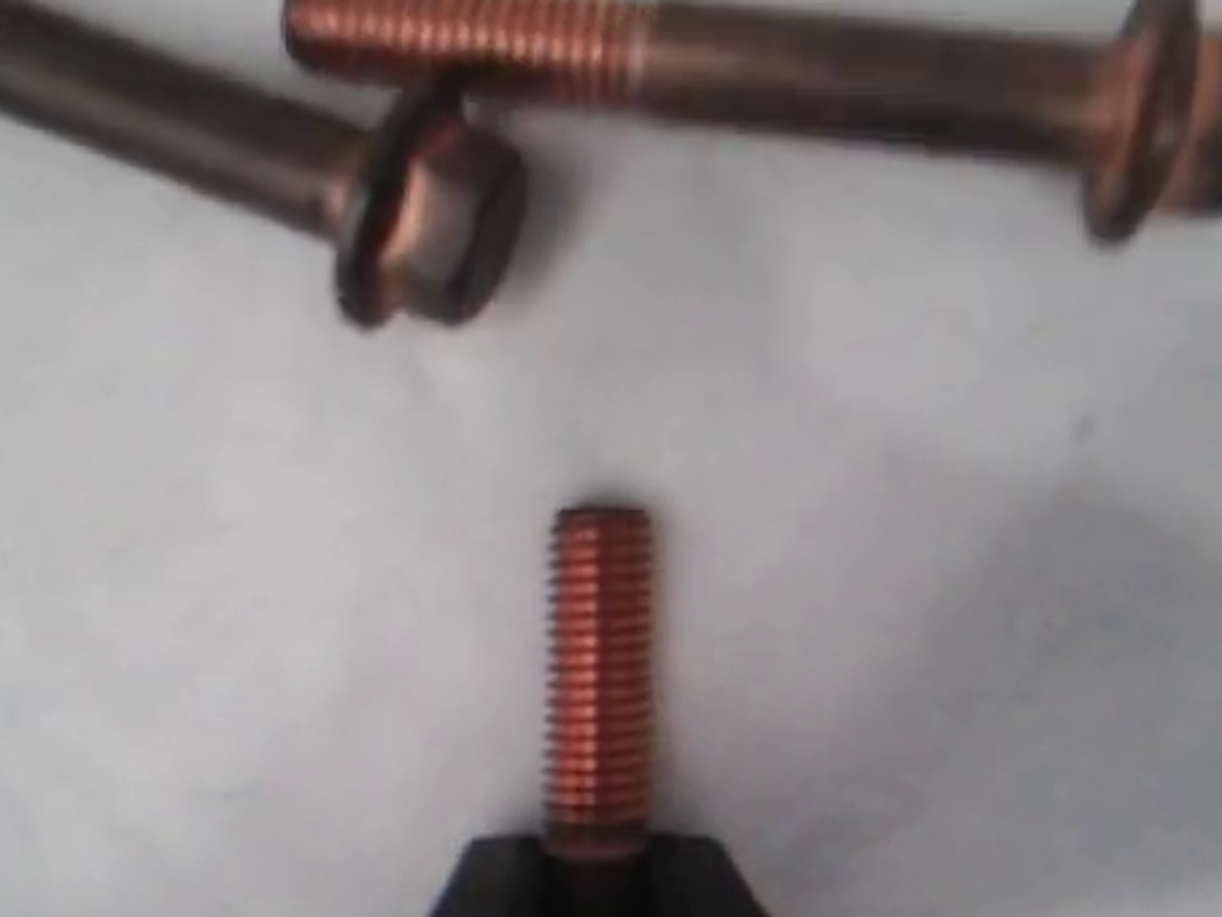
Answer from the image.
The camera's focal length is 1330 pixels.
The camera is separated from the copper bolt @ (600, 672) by 0.11 meters.
